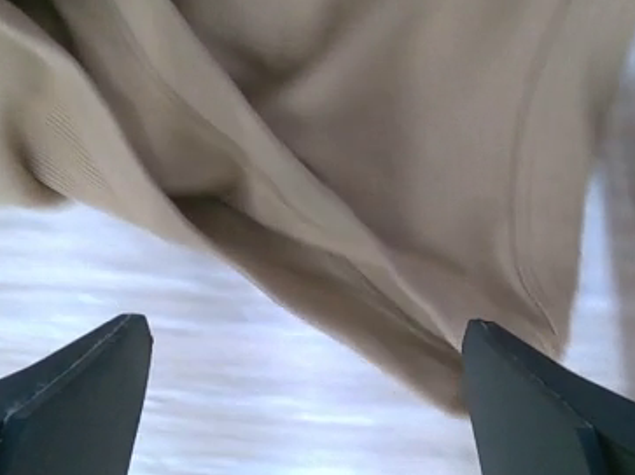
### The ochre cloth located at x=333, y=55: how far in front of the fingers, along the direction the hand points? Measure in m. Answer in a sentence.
The remaining forward travel before the fingers are even with the ochre cloth located at x=333, y=55 is 0.090 m.

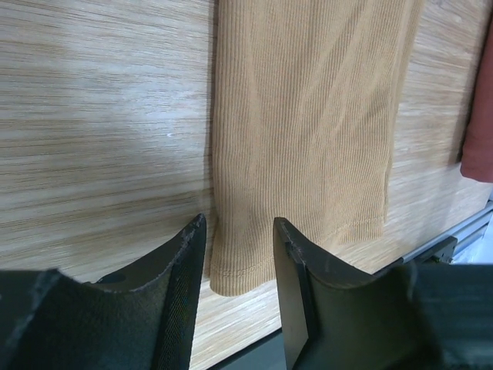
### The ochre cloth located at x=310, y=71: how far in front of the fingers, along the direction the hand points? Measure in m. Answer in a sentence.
The remaining forward travel before the fingers are even with the ochre cloth located at x=310, y=71 is 0.069 m.

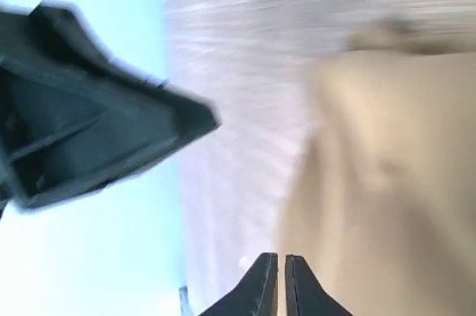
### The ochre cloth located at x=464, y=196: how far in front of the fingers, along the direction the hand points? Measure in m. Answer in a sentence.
The remaining forward travel before the fingers are even with the ochre cloth located at x=464, y=196 is 0.021 m.

